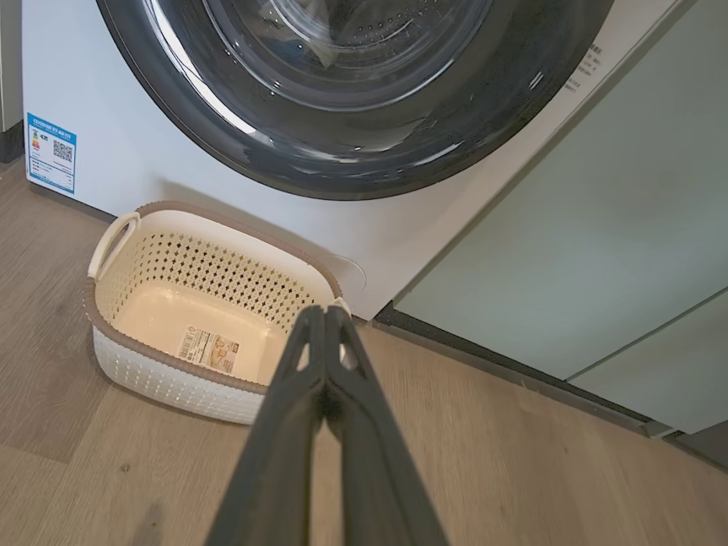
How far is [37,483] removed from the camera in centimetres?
39.5

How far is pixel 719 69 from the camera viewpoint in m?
0.438

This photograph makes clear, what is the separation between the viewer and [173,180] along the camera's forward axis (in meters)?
0.555

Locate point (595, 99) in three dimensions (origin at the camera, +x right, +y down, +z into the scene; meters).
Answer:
(0.255, -0.191, 0.466)

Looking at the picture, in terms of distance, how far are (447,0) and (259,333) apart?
0.503m

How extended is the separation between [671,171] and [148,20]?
0.628m

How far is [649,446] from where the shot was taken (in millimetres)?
1033

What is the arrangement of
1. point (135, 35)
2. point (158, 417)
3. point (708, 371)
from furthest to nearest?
point (708, 371)
point (158, 417)
point (135, 35)

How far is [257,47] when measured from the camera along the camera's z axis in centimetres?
44.6

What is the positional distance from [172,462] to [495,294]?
52.6 centimetres

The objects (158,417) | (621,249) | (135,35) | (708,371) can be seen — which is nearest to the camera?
(135,35)

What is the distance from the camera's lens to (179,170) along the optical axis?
0.542m

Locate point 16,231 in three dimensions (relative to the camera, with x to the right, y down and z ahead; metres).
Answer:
(-0.495, -0.058, 0.540)

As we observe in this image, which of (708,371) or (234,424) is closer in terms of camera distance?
(234,424)

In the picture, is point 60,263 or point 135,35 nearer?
point 135,35

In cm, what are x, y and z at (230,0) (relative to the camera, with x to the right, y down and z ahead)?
(-14.2, -29.2, 41.9)

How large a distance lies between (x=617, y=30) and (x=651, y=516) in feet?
3.048

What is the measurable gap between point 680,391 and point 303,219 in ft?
2.784

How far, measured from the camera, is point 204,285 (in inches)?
24.32

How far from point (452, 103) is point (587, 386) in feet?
2.294

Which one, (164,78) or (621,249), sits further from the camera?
(621,249)

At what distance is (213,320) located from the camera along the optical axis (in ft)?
2.014

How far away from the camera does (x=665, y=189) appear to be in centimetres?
54.7
